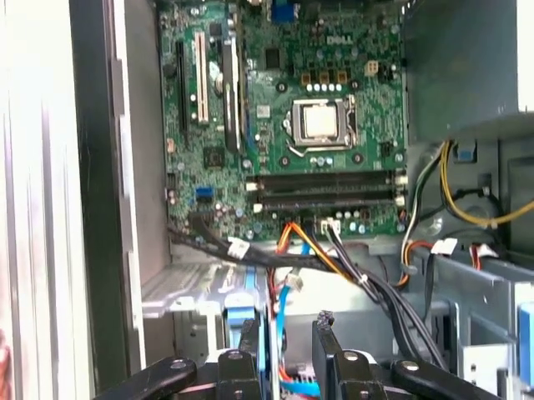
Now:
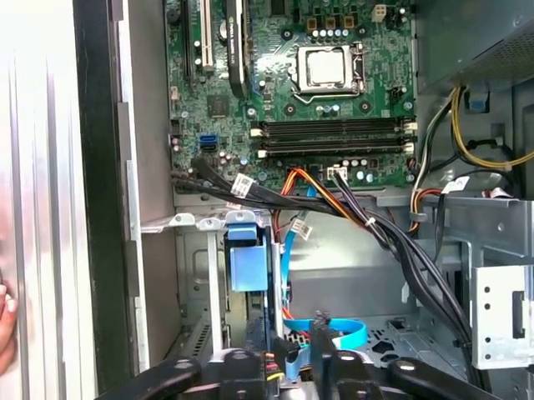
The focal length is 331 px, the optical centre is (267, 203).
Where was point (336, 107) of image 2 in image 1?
[330, 160]
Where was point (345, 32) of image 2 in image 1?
[338, 87]
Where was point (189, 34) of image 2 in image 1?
[185, 88]
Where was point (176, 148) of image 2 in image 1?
[172, 201]
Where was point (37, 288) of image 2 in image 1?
[32, 336]
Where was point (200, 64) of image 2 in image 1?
[196, 118]
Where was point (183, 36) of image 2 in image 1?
[179, 89]
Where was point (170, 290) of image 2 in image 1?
[167, 341]
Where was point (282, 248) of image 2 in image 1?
[277, 307]
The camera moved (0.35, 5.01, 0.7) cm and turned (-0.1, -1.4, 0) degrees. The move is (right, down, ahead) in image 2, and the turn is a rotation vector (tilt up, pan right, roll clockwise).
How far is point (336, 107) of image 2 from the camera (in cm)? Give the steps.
Match in image 1: (330, 160)
Lens distortion: small
Corrected for the turn = (330, 160) rotated by (0.1, 1.4, 0) degrees = (338, 159)
Disparity in y = 159 − 107 = 52 px
Pixels from centre = 159 − 203 = -44 px
Depth = (focal length × move down − pixels from centre × move ahead) / disparity = (331 × 5.01 − (-44) × 0.7) / 52 = (1658.31 − (-30.8)) / 52 = 1689.11 / 52 = 32.5 cm
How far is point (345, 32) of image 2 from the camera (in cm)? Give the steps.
Match in image 1: (338, 87)
Lens distortion: small
Corrected for the turn = (338, 87) rotated by (0.1, 1.4, 0) degrees = (347, 86)
Disparity in y = 86 − 32 = 54 px
Pixels from centre = 86 − 203 = -117 px
Depth = (focal length × move down − pixels from centre × move ahead) / disparity = (331 × 5.01 − (-117) × 0.7) / 54 = (1658.31 − (-81.9)) / 54 = 1740.21 / 54 = 32.2 cm
